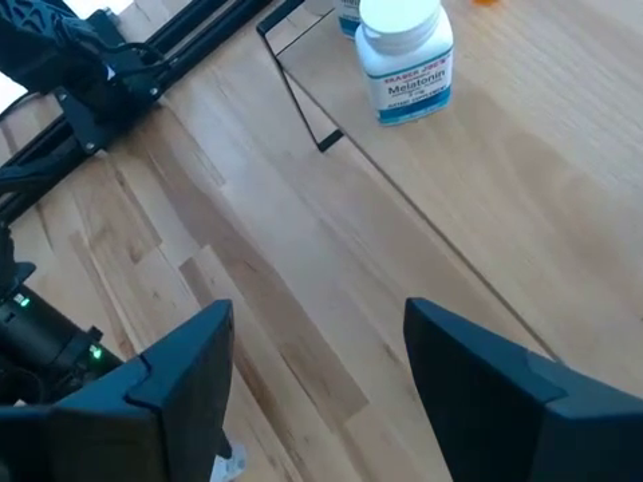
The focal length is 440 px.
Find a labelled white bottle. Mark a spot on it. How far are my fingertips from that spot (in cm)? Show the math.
Where the fingertips would meet: pixel (325, 314), depth ≈ 10.9 cm
Labelled white bottle: pixel (403, 60), depth ≈ 23.2 cm
Ahead = object depth - fingertip depth = 23.2 - 10.9 = 12.3 cm
Right of the fingertips ≈ 5.4 cm
Down from the fingertips ≈ -11.5 cm
Total distance = sqrt(ahead^2 + right^2 + down^2) = sqrt(12.3^2 + 5.4^2 + (-11.5)^2) = 17.7 cm
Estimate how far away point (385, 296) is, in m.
0.408
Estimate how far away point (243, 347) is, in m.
0.435
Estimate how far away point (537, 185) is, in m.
0.250
